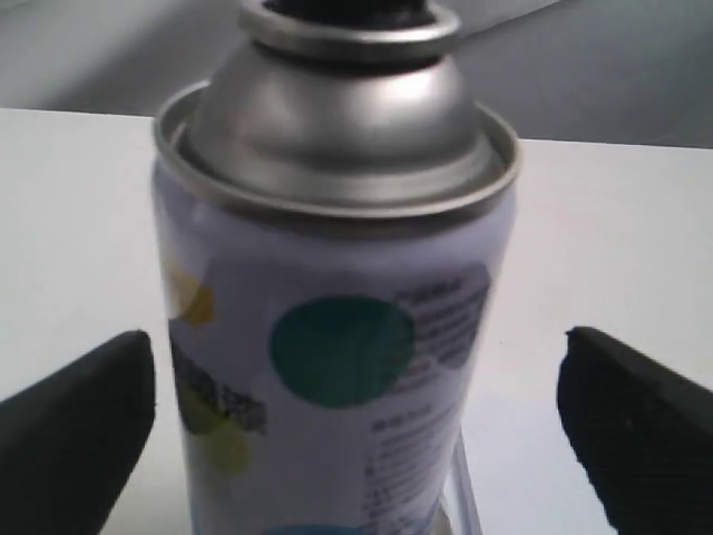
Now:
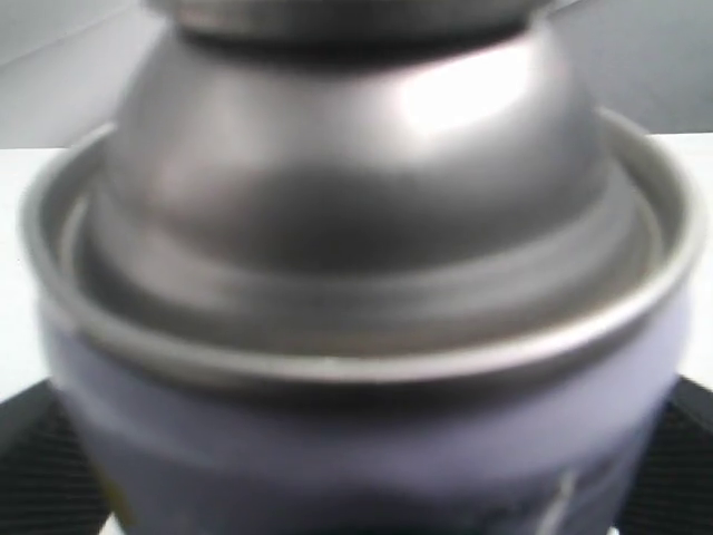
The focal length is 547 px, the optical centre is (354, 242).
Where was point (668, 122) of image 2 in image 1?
[596, 133]
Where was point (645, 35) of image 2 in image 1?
[580, 52]
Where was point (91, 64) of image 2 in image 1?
[58, 29]
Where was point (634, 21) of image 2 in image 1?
[571, 39]
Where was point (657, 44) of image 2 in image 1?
[590, 61]
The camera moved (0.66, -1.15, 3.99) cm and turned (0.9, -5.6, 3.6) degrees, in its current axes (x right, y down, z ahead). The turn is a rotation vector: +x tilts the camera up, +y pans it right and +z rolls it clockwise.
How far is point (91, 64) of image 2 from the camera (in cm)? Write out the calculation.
In image 1: (58, 29)
Lens distortion: small
Without the rotation = (58, 29) rotated by (-0.9, 5.6, -3.6) degrees = (114, 65)
Parallax in x = 114 − 91 = 23 px
Pixels from centre = 114 − 354 = -240 px
Depth = (focal length × move right − pixels from centre × move ahead) / parallax = (547 × 0.66 − (-240) × 3.99) / 23 = (361.02 − (-957.6)) / 23 = 1318.62 / 23 = 57.3 cm
